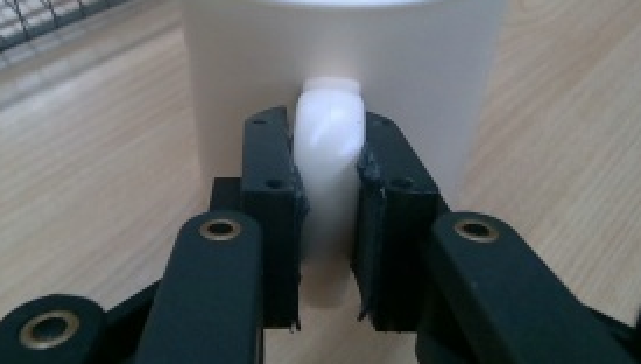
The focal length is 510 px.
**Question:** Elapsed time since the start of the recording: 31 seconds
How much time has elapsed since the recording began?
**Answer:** The elapsed time is 31 seconds.

**Question:** How far from the camera would you say the surface at (304,332) is? Report lengths in inches.
**Answer:** 6.2 inches

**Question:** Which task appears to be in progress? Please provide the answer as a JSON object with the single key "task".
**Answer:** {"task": "grasping a mug by its handle"}

**Question:** Of the surface at (224,194) and the surface at (621,267), which is a longer way from the camera?
**Answer:** the surface at (621,267)

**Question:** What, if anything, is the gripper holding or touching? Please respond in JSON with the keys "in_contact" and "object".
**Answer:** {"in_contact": true, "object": "handle of a white mug"}

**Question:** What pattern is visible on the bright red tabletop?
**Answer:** The tabletop is light wood-grained, not red.

